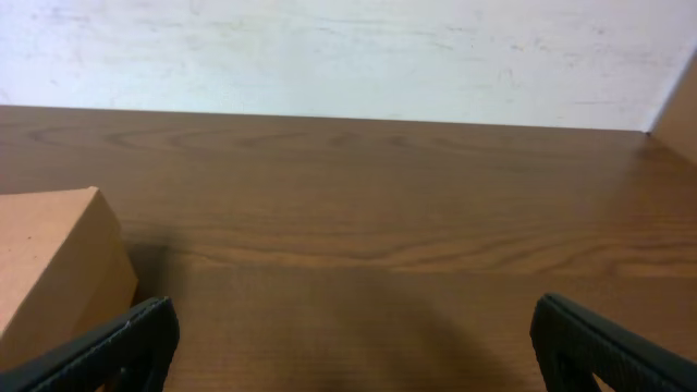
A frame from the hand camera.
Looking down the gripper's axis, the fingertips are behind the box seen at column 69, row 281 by 0.09 meters.
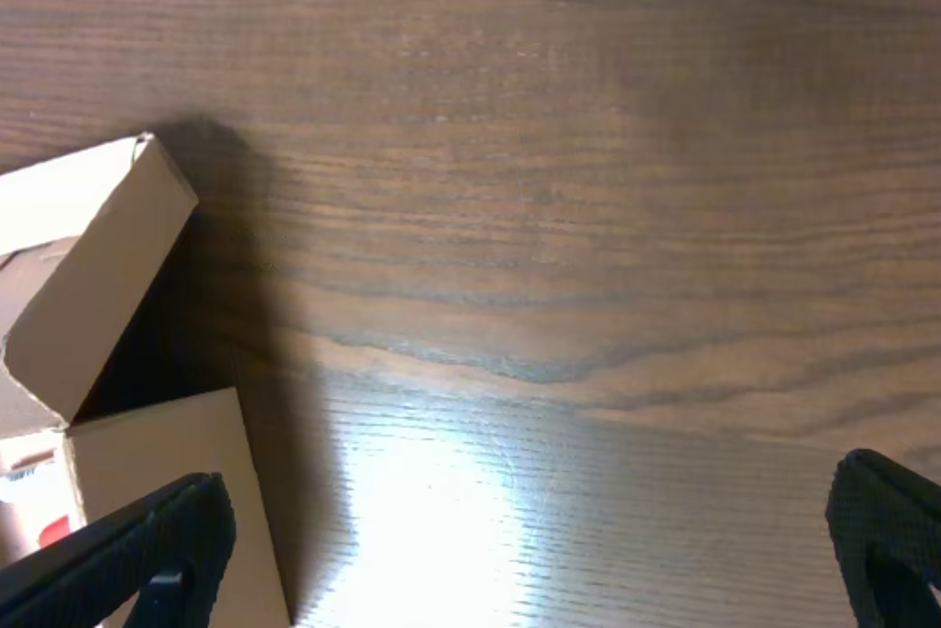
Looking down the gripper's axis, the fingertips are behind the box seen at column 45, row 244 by 0.22 meters.
